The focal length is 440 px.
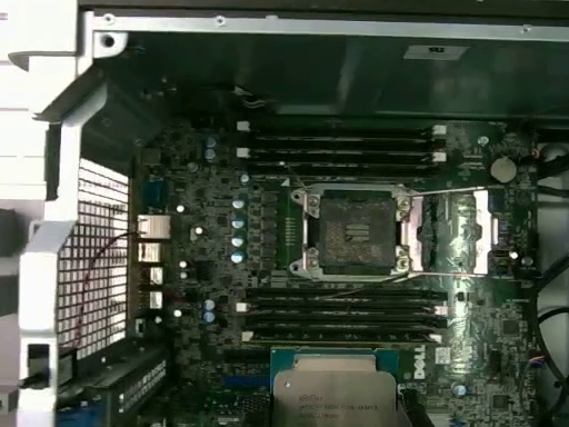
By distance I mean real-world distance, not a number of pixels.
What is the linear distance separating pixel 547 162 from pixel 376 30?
234mm

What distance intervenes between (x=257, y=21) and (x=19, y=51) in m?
0.107

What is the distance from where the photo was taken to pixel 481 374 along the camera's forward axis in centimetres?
33.0

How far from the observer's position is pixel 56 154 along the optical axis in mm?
216

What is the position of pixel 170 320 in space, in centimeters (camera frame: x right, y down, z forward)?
(-8.7, 8.3, 33.9)

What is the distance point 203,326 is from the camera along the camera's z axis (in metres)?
0.341

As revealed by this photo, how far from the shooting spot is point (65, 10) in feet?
0.672

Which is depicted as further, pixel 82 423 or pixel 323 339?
pixel 323 339

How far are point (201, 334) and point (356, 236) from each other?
0.141m

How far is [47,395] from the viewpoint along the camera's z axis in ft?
0.628

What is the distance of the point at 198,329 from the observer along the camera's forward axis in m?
0.340

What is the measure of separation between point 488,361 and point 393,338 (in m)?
0.078

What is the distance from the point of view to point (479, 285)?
336 millimetres

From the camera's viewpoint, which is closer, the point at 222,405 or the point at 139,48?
the point at 139,48

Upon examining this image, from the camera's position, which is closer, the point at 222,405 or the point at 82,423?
the point at 82,423

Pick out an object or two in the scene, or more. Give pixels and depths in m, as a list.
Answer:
- thin square silver-topped cpu (333, 425): 0.147 m

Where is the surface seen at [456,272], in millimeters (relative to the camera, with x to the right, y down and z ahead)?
(132, 46, 330)

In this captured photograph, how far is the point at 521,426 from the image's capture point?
0.325 meters
